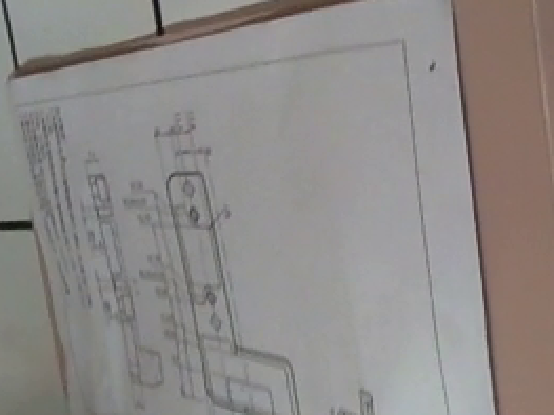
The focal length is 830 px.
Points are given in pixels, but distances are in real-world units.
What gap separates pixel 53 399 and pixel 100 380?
0.051 m

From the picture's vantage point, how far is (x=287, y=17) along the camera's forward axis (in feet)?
0.669

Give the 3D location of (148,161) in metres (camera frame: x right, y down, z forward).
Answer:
(-0.038, -0.014, 0.265)

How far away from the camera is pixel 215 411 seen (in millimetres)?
263

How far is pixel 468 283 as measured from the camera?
0.566 feet

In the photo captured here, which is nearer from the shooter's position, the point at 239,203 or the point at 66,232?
the point at 239,203

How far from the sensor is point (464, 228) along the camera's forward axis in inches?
6.72

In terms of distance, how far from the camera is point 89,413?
1.096 ft

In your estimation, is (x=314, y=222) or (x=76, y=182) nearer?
(x=314, y=222)

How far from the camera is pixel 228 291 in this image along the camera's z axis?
245 millimetres

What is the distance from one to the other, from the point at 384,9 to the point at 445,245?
0.171ft

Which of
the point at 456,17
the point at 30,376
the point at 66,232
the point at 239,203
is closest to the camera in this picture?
the point at 456,17

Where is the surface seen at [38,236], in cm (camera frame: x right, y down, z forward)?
(-9.0, 1.1, 34.1)

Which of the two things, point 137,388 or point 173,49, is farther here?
point 137,388

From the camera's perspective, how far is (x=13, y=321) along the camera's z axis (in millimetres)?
376

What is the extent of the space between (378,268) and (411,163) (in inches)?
1.12

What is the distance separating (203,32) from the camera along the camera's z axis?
0.760 ft

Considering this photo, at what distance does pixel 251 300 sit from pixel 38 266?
14.0 cm

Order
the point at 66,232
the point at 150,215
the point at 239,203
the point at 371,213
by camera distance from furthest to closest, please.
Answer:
the point at 66,232
the point at 150,215
the point at 239,203
the point at 371,213

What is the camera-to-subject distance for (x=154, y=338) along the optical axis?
0.284 metres

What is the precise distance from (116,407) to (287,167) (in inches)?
5.63

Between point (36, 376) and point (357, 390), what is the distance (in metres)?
0.202

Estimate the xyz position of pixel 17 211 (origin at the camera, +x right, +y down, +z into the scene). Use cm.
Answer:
(-10.0, 0.1, 35.1)
